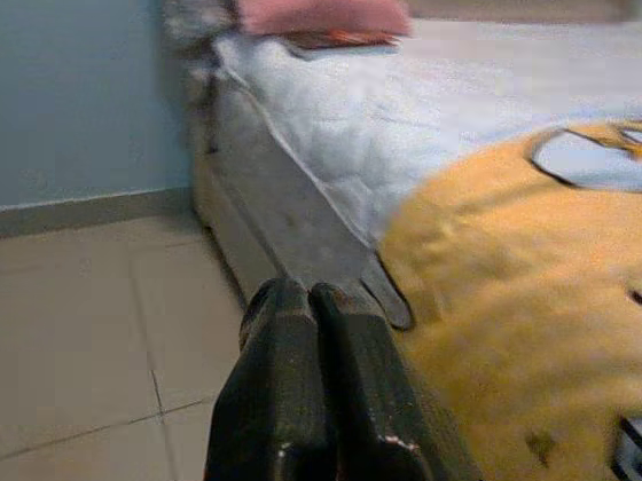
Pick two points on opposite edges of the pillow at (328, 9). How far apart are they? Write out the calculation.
Physical size ≈ 35.5 cm
Edge pixels: (239, 9), (406, 9)
Size in the image = 406 − 239 = 167 px
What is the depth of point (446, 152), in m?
0.53
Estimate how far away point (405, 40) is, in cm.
94.8
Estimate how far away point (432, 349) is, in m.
0.43
